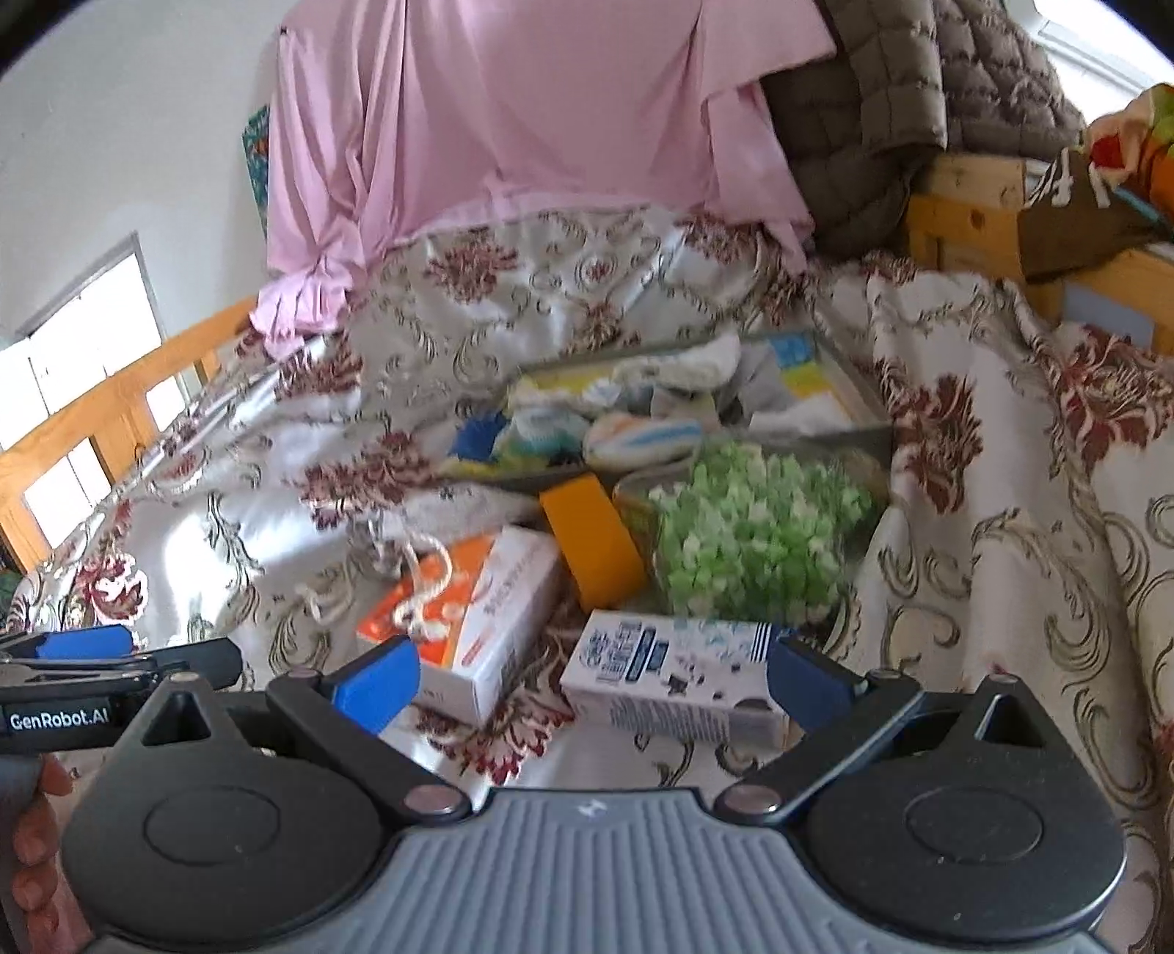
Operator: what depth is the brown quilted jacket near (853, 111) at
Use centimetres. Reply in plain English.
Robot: Seen from the camera, the brown quilted jacket near (853, 111) lies at a depth of 58.5 centimeters.
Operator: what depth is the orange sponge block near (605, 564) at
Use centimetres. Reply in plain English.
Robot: Seen from the camera, the orange sponge block near (605, 564) lies at a depth of 31.4 centimeters.
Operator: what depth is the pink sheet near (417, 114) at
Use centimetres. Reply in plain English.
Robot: Seen from the camera, the pink sheet near (417, 114) lies at a depth of 88.5 centimeters.
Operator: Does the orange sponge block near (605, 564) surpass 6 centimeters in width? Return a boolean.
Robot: False
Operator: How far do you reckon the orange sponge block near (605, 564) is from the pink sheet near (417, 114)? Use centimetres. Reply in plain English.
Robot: The distance from the orange sponge block near (605, 564) to the pink sheet near (417, 114) is 111.0 centimeters.
